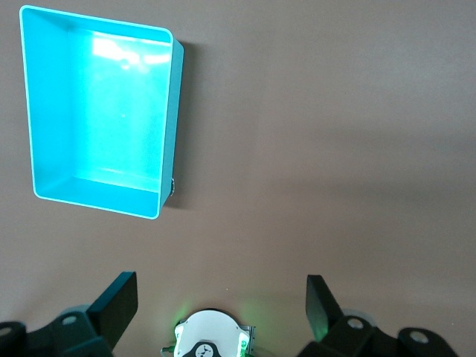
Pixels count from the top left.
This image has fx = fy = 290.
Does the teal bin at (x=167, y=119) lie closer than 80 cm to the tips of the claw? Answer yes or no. yes
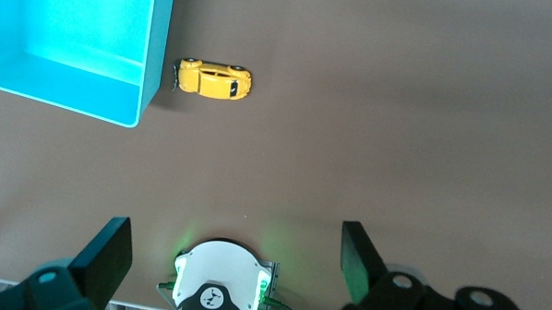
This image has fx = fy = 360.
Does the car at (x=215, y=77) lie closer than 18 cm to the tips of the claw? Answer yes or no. no
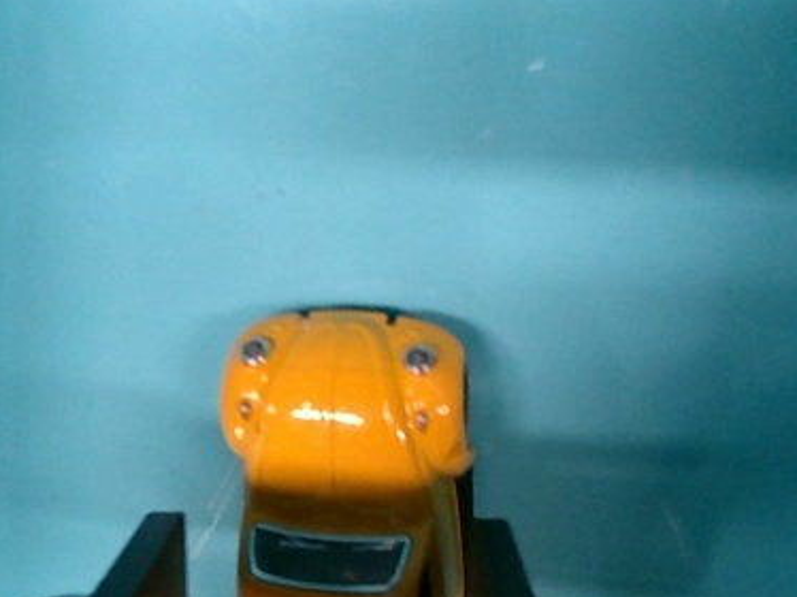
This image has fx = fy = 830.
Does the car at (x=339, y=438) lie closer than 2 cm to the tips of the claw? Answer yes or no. no
